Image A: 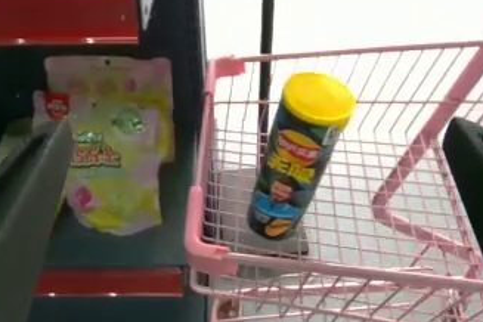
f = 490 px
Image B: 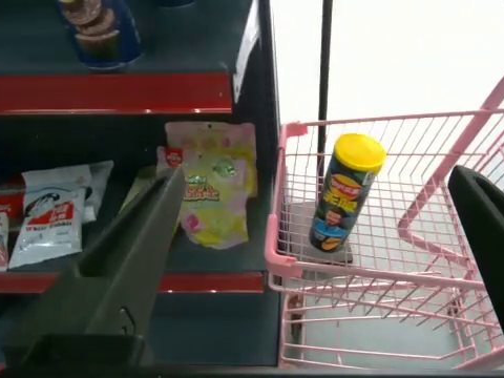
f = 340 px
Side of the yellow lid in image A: right.
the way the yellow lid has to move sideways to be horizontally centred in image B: left.
